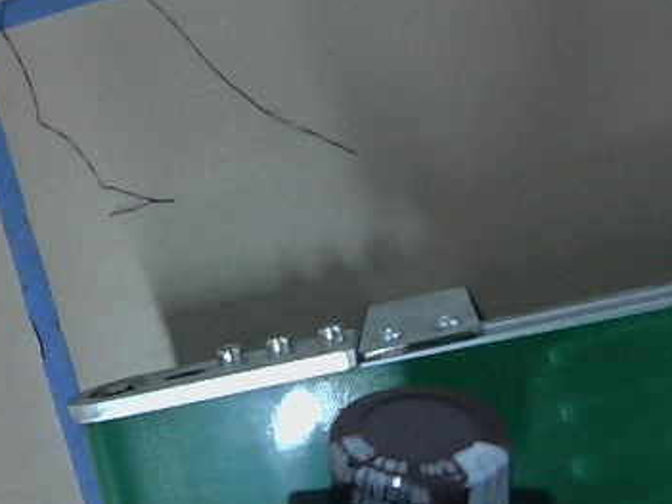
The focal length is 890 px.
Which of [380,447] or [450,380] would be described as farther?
[450,380]

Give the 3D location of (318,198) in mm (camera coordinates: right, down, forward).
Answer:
(-6, -19, 305)

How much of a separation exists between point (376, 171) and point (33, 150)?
121mm

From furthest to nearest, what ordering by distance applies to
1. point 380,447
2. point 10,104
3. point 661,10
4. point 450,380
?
point 10,104
point 661,10
point 450,380
point 380,447

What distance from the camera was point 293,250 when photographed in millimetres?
307

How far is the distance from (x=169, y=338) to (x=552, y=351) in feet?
0.458

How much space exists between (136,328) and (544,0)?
18.0cm

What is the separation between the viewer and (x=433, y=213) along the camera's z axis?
302mm

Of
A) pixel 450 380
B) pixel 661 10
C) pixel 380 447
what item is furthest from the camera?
pixel 661 10

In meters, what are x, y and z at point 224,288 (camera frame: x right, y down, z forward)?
(-0.039, 0.013, 0.311)

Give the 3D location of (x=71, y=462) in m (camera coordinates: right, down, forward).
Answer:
(-0.095, 0.075, 0.322)

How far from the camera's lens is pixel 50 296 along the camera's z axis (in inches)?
12.48

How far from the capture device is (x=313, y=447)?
0.244 metres

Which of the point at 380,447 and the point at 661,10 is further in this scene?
the point at 661,10

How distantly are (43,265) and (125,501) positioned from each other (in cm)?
10.3

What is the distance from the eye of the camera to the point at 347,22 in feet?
0.979

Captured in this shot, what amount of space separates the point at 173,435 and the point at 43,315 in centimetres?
9.7

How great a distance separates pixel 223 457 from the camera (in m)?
0.246

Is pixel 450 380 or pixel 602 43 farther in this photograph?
pixel 602 43

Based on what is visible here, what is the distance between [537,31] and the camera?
29.3 cm

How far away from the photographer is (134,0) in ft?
0.999

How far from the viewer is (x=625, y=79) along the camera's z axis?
0.292m

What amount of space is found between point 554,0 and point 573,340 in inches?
4.77
